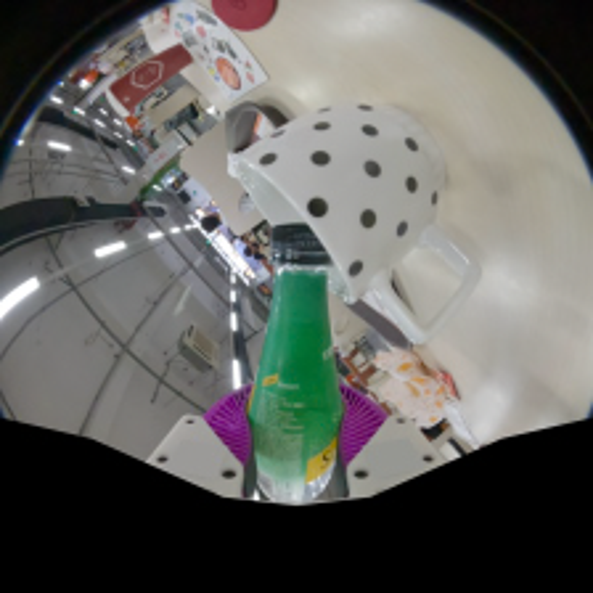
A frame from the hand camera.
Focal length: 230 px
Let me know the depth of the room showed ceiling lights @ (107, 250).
272.0 cm
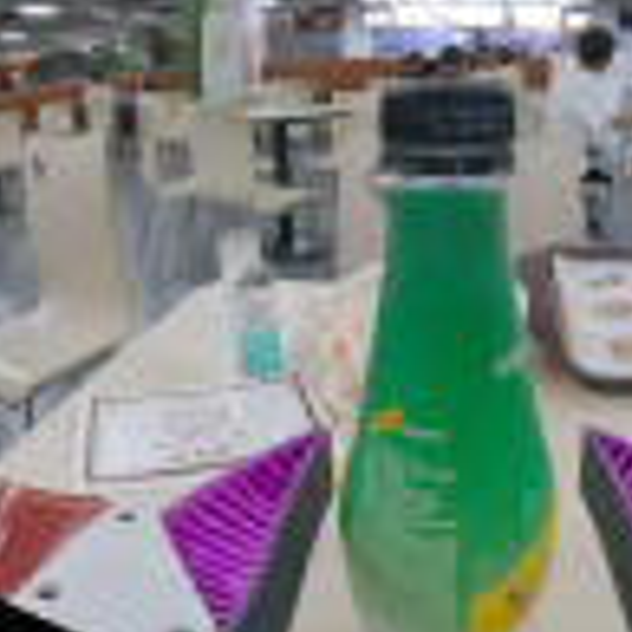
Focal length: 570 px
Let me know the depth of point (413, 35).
654.9 cm
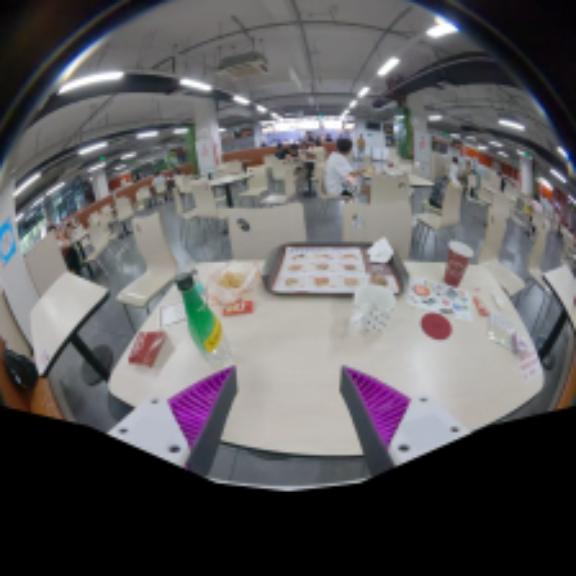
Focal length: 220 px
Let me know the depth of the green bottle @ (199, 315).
35.8 cm
